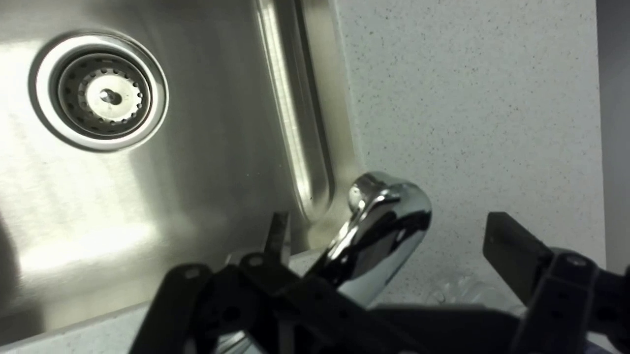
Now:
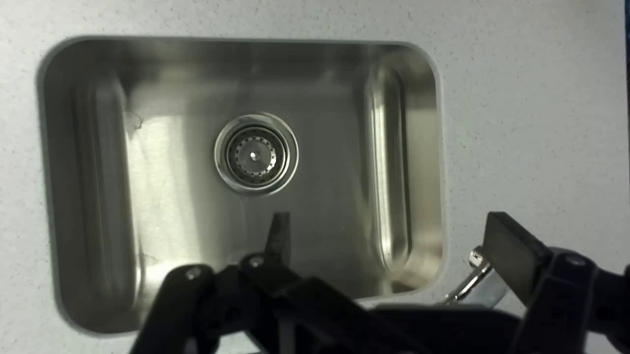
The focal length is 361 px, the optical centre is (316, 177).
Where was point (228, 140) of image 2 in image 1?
[57, 77]
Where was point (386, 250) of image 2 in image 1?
[304, 195]
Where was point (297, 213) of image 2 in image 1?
[185, 164]
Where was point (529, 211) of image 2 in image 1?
[468, 119]
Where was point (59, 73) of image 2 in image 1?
out of view
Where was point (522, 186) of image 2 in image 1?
[457, 86]
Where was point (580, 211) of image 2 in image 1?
[533, 111]
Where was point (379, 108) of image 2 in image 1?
[268, 7]
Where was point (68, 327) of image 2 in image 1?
out of view
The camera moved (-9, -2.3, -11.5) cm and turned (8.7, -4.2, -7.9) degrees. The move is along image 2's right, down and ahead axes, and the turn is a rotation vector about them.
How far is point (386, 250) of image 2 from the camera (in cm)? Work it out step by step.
Match in image 1: (304, 195)
Lens distortion: small
Corrected for the turn = (304, 195) rotated by (-8.7, 4.2, 7.9) degrees = (324, 251)
Disparity in x = 324 − 386 = -62 px
Pixels from centre = 324 − 316 = 8 px
Depth = (focal length × move right − pixels from centre × move ahead) / disparity = (361 × (-9) − 8 × (-11.5)) / (-62) = (-3249 − (-92)) / (-62) = -3157 / (-62) = 50.9 cm
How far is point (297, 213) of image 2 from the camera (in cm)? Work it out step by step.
Match in image 1: (185, 164)
Lens distortion: small
Corrected for the turn = (185, 164) rotated by (-8.7, 4.2, 7.9) degrees = (213, 203)
Disparity in x = 213 − 297 = -84 px
Pixels from centre = 213 − 316 = -103 px
Depth = (focal length × move right − pixels from centre × move ahead) / disparity = (361 × (-9) − (-103) × (-11.5)) / (-84) = (-3249 − 1184.5) / (-84) = -4433.5 / (-84) = 52.8 cm
